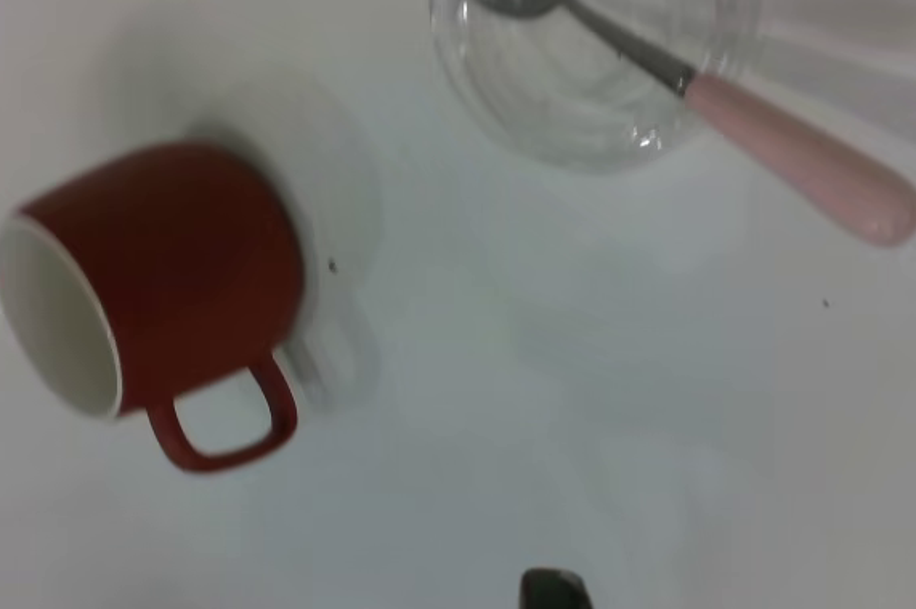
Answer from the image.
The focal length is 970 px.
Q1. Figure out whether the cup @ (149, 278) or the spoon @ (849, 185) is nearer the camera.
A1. The spoon

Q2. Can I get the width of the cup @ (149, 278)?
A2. About 4.3in

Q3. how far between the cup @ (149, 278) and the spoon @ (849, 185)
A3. About 8.7in

